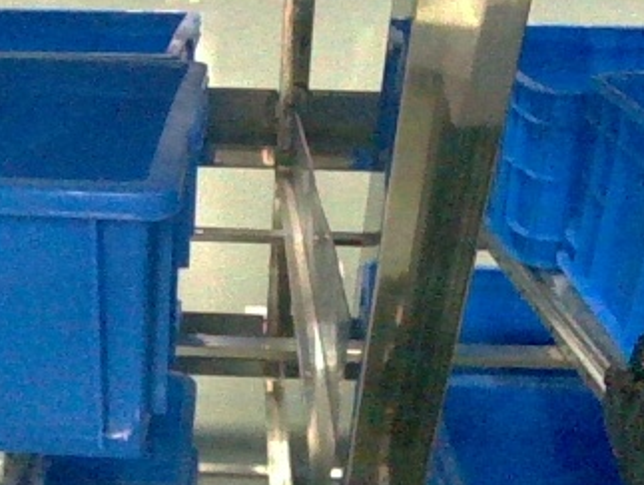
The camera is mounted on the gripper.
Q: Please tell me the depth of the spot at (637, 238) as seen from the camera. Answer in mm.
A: approximately 586 mm
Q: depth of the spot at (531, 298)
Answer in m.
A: approximately 0.740 m
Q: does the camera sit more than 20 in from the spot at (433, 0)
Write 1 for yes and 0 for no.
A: 0
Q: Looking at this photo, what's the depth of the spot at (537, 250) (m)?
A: approximately 0.741 m
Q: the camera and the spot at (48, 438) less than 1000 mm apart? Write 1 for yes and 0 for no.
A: 1
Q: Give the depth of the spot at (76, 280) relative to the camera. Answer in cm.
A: approximately 41.2 cm
